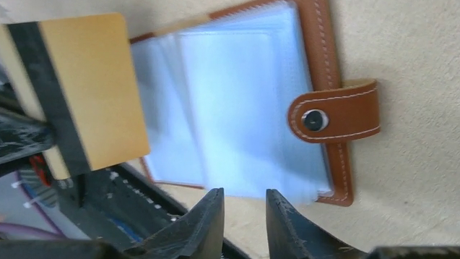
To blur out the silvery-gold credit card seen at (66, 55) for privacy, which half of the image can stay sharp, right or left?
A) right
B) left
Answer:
A
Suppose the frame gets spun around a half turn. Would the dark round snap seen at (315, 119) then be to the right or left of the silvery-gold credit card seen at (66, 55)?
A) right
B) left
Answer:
B
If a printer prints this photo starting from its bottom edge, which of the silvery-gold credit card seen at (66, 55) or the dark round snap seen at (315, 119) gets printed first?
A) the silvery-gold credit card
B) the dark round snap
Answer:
B
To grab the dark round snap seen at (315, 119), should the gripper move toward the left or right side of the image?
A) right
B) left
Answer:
A
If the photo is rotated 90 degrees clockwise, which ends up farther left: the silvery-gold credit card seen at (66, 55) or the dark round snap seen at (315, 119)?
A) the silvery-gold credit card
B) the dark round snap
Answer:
B
